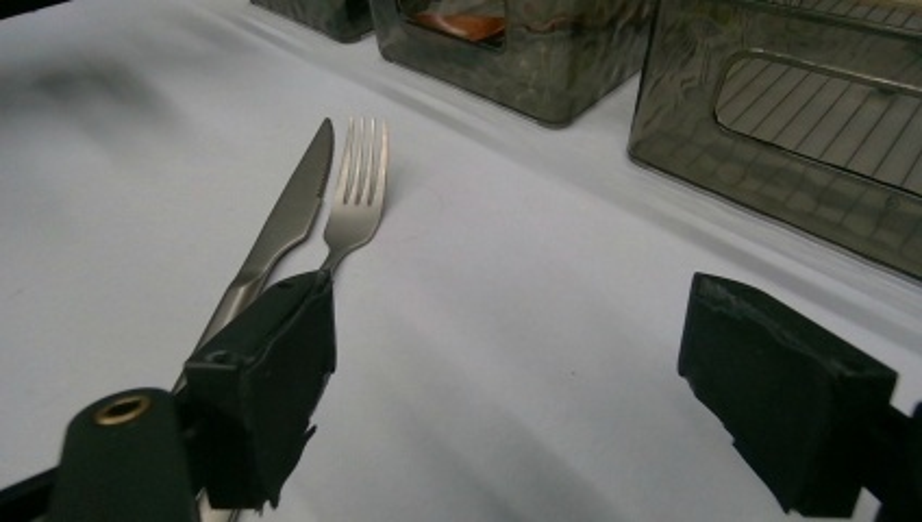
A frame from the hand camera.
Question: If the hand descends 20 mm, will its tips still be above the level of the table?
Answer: Yep.

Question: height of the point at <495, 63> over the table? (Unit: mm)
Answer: It's 23 mm up.

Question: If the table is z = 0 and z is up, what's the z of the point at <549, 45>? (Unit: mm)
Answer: Its height is 39 mm.

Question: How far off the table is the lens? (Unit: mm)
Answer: It's 137 mm up.

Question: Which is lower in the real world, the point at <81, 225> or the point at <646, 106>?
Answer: It's the point at <81, 225>.

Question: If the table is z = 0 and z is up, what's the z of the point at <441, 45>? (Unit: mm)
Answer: Its height is 23 mm.

